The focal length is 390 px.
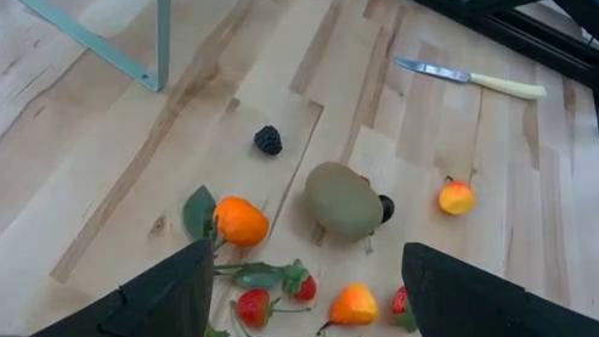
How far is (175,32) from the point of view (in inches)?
16.23

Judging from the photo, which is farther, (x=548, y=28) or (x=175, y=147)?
(x=548, y=28)

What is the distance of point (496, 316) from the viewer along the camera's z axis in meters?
0.070

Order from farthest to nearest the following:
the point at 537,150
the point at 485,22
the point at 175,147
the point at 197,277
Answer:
the point at 485,22, the point at 537,150, the point at 175,147, the point at 197,277

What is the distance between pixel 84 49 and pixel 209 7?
148 mm

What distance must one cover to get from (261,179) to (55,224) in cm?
16.7

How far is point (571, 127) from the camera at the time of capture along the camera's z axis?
54.7cm

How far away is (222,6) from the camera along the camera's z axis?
0.456 metres

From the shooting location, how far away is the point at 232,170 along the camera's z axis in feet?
1.132

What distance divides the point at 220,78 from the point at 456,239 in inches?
11.03

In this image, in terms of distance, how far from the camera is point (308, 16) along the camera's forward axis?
1.625 ft

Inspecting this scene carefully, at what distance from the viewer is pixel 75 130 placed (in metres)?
0.318

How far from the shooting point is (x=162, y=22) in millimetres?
298

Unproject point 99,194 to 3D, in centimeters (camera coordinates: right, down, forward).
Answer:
(-15.7, 2.0, 29.6)

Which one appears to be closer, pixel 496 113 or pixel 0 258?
pixel 0 258

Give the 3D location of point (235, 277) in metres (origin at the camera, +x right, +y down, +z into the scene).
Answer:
(-0.049, 0.083, 0.293)

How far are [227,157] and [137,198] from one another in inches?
3.41
